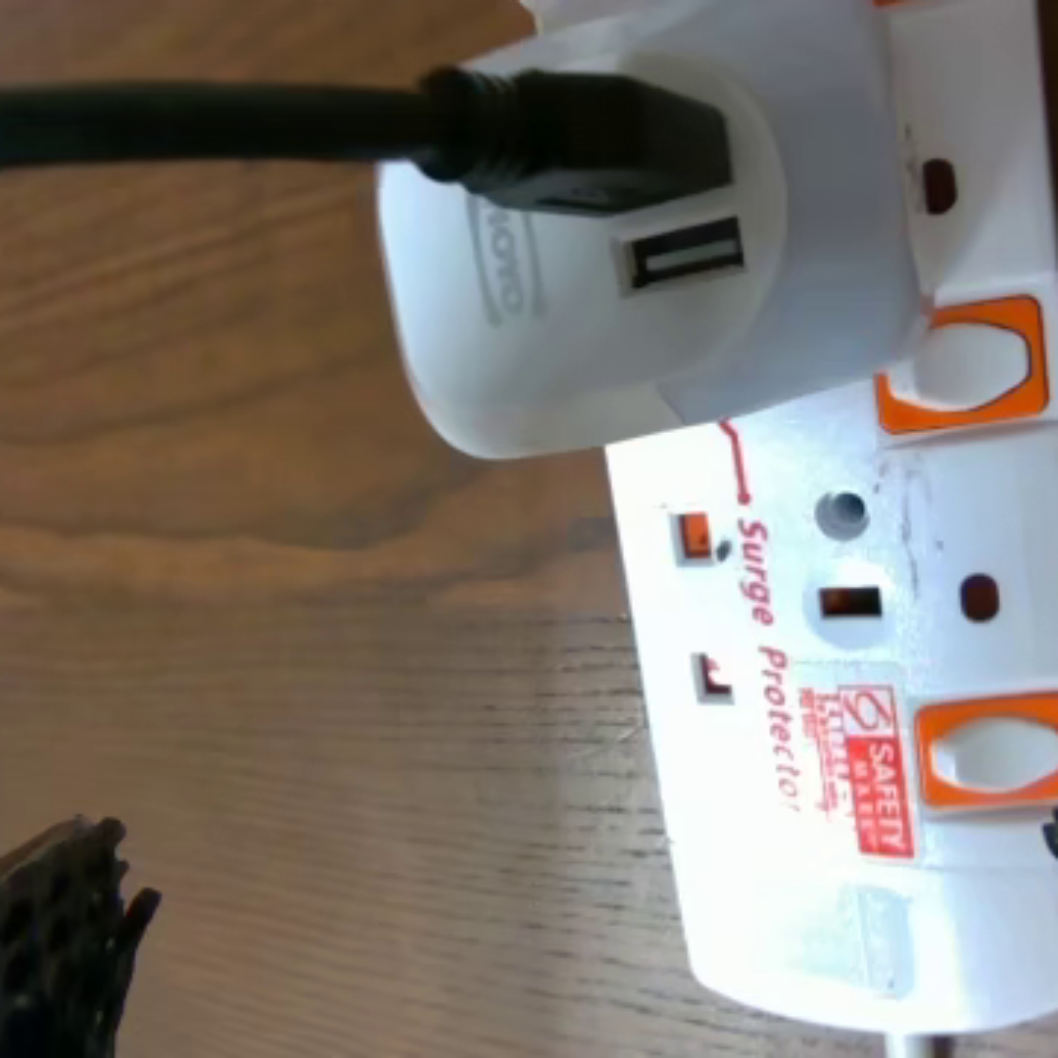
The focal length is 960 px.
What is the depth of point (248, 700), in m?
0.242
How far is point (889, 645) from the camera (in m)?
0.135
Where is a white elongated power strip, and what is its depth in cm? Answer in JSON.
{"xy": [850, 527], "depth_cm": 13.5}
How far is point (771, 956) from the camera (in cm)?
15.4
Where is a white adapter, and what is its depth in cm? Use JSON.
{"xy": [589, 327], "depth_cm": 11.0}
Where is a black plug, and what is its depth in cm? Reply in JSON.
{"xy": [589, 145], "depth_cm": 7.8}
